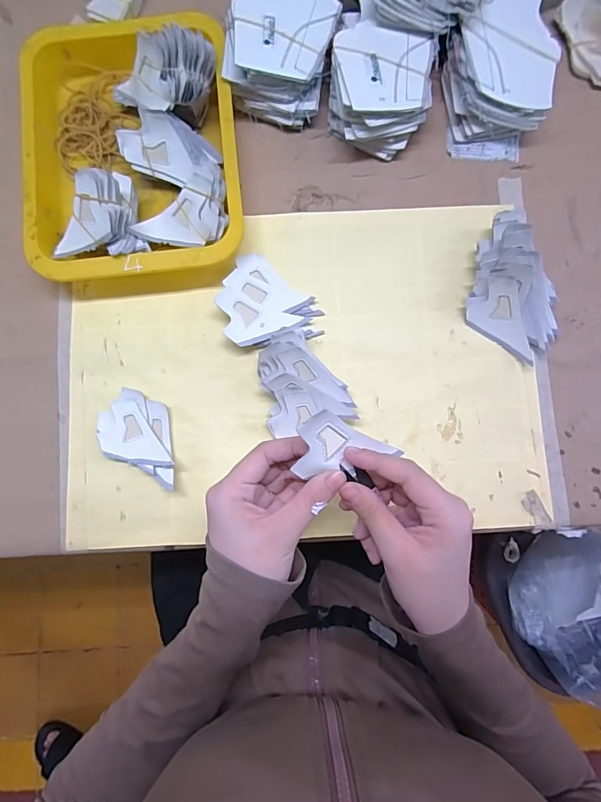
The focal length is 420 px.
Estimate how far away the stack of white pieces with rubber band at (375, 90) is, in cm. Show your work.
Opposite edges: (383, 27), (383, 161)
Actual size ~ 13.2 cm
Size in pixels = 161 - 27 = 134 px
Depth = focal length * actual size / size in pixels = 420 * 13.2 / 134 = 41.4 cm
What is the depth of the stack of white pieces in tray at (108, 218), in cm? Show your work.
Opposite edges: (54, 249), (150, 249)
Actual size ~ 8.8 cm
Size in pixels = 150 - 54 = 96 px
Depth = focal length * actual size / size in pixels = 420 * 8.8 / 96 = 38.5 cm
